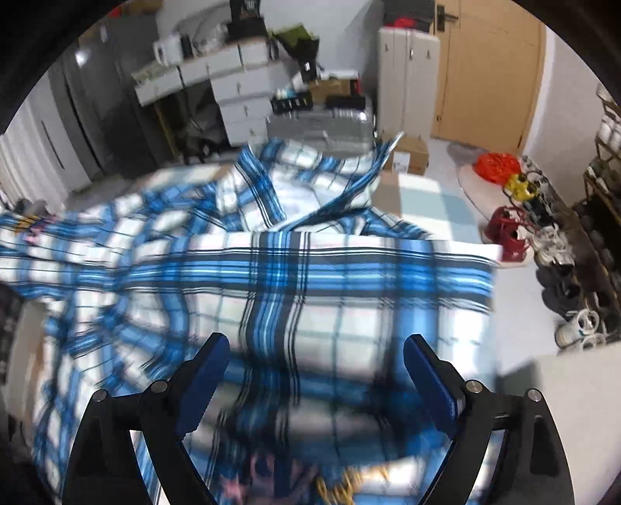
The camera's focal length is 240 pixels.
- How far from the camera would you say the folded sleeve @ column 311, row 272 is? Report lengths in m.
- 0.170 meters.
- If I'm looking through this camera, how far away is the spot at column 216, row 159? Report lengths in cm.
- 129.8 centimeters.
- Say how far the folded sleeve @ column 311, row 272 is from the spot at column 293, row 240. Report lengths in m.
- 0.028 meters.
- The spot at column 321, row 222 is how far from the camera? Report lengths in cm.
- 23.2 centimeters.
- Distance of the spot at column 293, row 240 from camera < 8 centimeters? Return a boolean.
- False
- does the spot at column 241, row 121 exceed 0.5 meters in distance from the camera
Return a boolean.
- True
